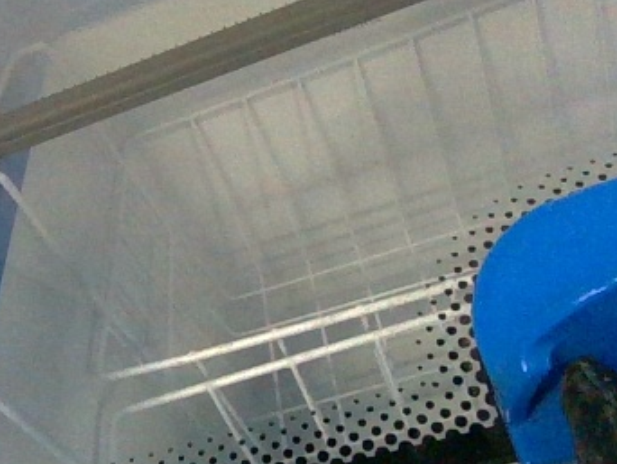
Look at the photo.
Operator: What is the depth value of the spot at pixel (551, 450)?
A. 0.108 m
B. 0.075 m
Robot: A. 0.108 m
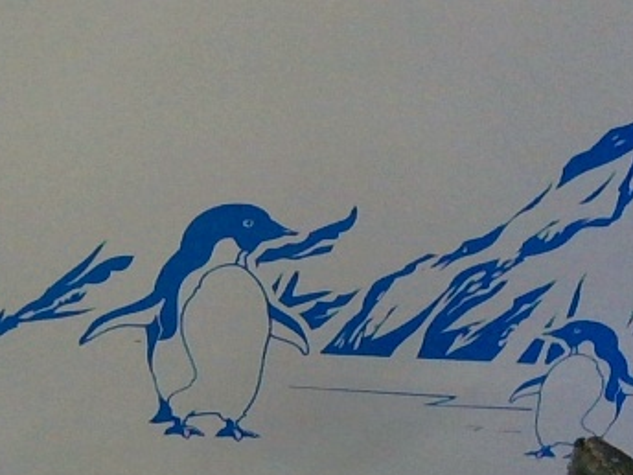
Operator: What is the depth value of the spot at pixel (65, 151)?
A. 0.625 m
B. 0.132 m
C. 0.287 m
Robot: C. 0.287 m
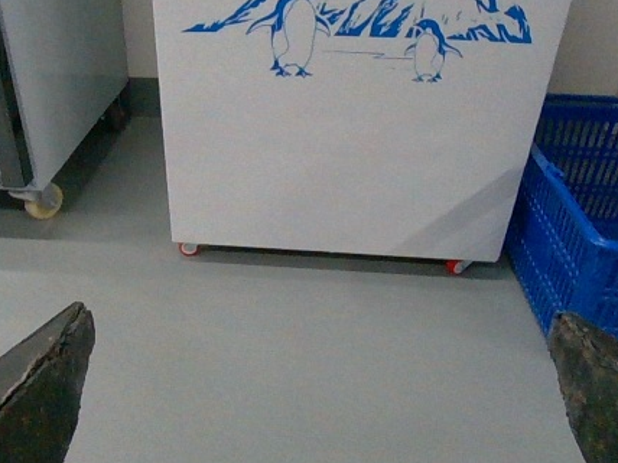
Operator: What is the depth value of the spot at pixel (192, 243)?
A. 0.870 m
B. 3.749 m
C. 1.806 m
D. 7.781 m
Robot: A. 0.870 m
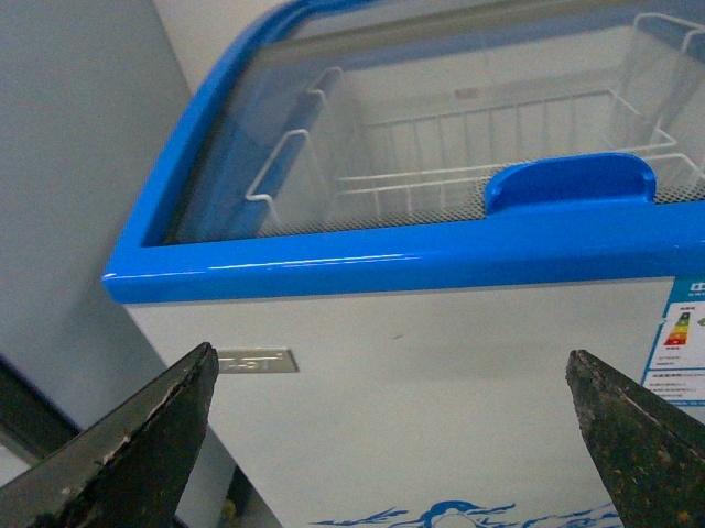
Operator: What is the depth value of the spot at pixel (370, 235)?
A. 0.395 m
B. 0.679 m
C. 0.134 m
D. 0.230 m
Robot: D. 0.230 m
